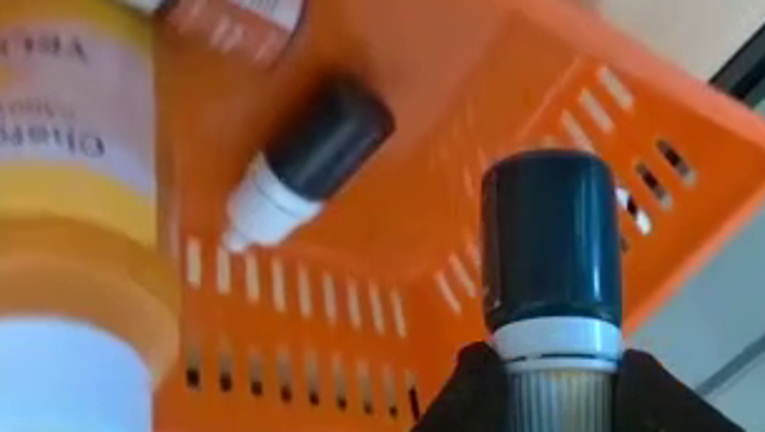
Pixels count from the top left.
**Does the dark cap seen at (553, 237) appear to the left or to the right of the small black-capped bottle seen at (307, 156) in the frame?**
right

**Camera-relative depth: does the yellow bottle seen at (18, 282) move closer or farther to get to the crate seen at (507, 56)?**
farther

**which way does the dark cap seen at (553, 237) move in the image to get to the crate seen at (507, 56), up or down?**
up

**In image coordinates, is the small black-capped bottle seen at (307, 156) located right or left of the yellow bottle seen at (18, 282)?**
right

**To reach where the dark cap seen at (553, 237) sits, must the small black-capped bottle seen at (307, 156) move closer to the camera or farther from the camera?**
closer

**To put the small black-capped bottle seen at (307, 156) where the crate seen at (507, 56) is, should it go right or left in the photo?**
right

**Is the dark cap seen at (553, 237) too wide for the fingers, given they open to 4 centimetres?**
no

